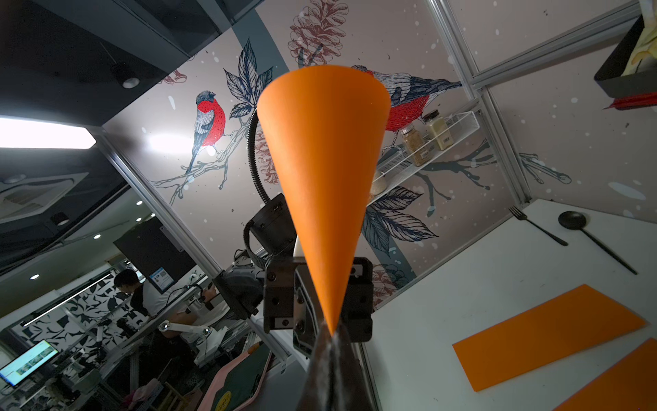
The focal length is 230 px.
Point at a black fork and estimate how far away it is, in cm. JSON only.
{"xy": [518, 214], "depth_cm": 74.0}
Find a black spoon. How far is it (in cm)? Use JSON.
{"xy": [571, 219], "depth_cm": 60.0}
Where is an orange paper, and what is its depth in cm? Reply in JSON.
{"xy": [580, 320], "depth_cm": 43.8}
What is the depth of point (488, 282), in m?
0.62
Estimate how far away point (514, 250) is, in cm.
65.0
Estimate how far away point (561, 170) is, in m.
0.66
